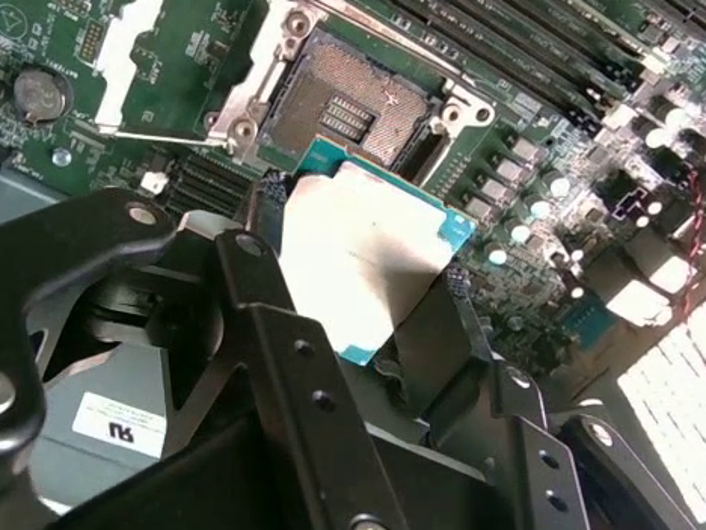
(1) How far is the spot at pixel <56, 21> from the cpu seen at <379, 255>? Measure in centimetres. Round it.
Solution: 17 cm or so.
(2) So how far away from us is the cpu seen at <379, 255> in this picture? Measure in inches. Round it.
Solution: I'd say 6 in.
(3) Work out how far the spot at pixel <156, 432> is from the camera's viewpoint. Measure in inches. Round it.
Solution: About 8 in.
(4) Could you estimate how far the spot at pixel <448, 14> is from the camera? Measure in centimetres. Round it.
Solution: Around 23 cm.
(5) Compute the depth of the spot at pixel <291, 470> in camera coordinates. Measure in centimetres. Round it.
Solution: Approximately 7 cm.
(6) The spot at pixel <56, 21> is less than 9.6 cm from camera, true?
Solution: No.
